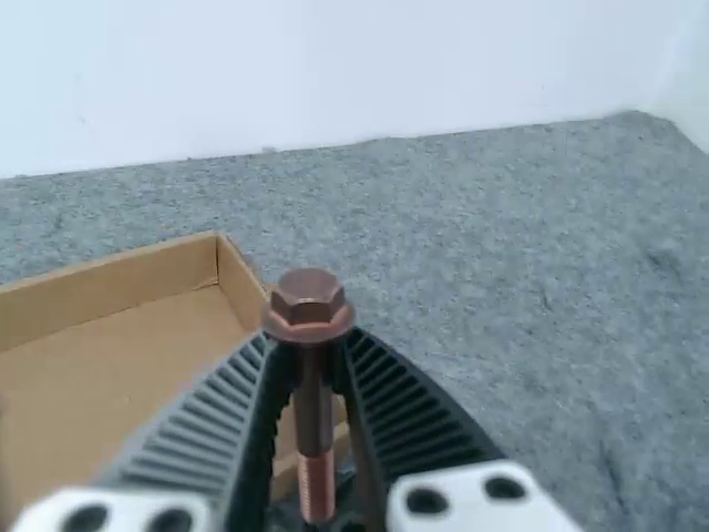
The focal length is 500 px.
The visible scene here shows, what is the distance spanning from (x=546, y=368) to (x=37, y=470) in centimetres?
28.5

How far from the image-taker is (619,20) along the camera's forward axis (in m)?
0.527

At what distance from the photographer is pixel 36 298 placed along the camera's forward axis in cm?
25.3

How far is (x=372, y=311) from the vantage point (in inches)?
12.99

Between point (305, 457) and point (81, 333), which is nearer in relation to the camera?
point (305, 457)

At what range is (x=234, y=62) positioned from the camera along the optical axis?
1.232 ft

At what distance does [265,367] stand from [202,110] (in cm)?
33.6

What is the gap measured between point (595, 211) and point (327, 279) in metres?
0.425

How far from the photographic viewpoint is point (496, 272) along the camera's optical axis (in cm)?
38.1

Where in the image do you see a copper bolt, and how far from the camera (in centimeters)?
(308, 311), 10.8 centimeters

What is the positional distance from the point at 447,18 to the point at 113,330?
363 mm

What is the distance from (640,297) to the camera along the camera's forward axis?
38.9 cm

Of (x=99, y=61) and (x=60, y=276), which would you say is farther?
(x=99, y=61)

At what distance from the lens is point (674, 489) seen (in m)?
0.276

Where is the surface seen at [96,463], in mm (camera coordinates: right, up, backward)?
(-118, -90, -231)

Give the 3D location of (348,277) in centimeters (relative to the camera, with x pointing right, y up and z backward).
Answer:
(-0.4, -0.7, -34.9)

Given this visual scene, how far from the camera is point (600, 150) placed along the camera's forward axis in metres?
0.556

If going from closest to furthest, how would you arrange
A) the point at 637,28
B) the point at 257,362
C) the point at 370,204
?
1. the point at 257,362
2. the point at 370,204
3. the point at 637,28
